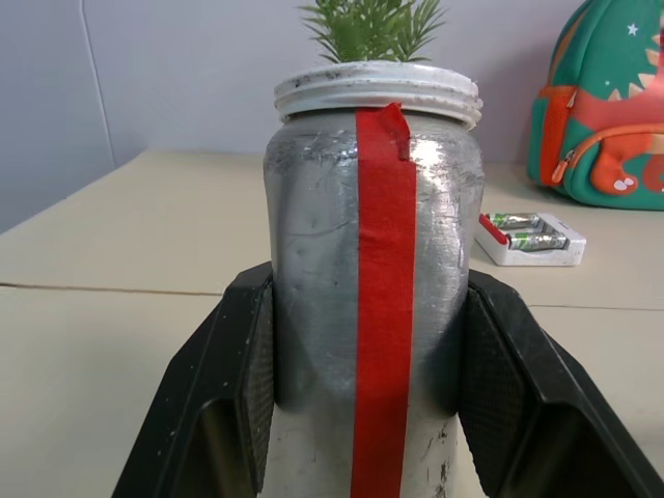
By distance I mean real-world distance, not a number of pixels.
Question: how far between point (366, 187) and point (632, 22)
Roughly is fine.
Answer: about 54 cm

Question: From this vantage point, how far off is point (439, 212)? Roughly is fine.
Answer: about 7 cm

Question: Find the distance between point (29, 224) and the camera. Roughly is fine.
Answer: about 38 cm

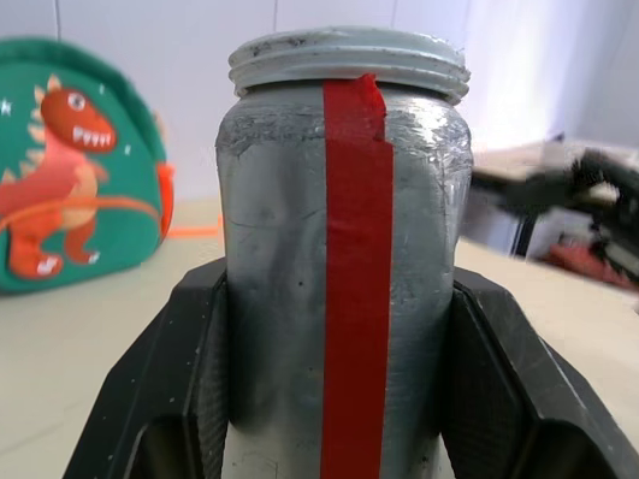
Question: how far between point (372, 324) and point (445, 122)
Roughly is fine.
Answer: about 3 cm

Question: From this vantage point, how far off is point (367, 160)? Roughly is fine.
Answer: about 7 cm

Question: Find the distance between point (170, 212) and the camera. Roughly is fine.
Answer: about 61 cm

